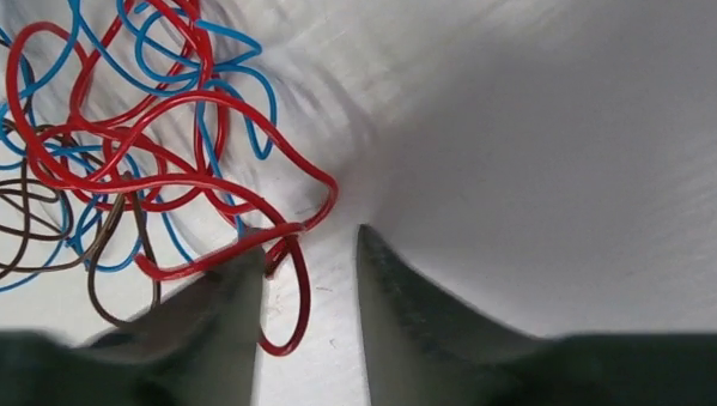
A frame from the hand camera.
[request] Measure the straight-line distance from point (5, 346) to point (384, 97).
A) 4.5 inches
B) 2.4 inches
[reply] A) 4.5 inches
[request] Could you check if point (350, 284) is closer to the camera than 3 inches?
A) Yes
B) No
[reply] B) No
[request] Depth reading at point (5, 346)?
A) 1.2 inches
B) 1.9 inches
[reply] A) 1.2 inches
[request] In terms of distance from the camera, by what margin does point (6, 131) exceed point (498, 120)?
A) 1.8 inches
B) 2.8 inches
[reply] B) 2.8 inches
